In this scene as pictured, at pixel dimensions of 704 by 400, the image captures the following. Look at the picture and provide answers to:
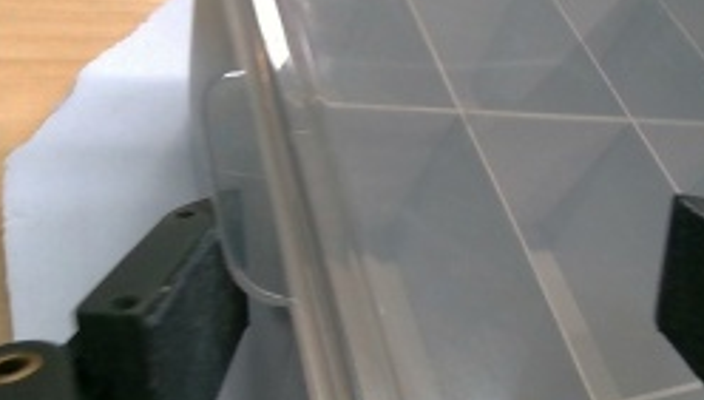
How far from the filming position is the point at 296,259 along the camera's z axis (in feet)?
0.265

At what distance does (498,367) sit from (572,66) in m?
0.122

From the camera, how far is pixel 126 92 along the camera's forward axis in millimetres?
212

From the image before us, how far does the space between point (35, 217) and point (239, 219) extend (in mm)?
111

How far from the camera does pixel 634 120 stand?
0.181 m

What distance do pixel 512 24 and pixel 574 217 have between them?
0.075 metres

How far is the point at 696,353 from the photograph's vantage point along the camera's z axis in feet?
0.294

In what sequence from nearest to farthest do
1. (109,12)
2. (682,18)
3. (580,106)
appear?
(580,106) → (682,18) → (109,12)

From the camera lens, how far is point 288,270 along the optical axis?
0.080 metres

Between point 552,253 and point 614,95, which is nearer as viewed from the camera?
point 552,253

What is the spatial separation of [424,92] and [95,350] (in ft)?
0.352

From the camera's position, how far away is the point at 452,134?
0.145 m

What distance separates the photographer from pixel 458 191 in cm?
12.7

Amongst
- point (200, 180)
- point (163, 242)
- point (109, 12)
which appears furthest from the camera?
point (109, 12)

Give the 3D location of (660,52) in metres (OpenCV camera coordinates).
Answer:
(0.105, -0.050, 0.206)

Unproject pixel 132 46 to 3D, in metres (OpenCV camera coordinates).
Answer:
(-0.077, -0.054, 0.226)

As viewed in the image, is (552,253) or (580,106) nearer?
(552,253)

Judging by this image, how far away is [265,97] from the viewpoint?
0.316 ft

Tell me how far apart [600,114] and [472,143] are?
5.5cm

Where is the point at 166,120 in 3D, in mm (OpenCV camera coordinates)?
(-61, -26, 209)

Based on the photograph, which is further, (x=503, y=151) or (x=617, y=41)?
(x=617, y=41)

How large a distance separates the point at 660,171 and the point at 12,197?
0.600ft

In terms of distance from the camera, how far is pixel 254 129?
94 millimetres
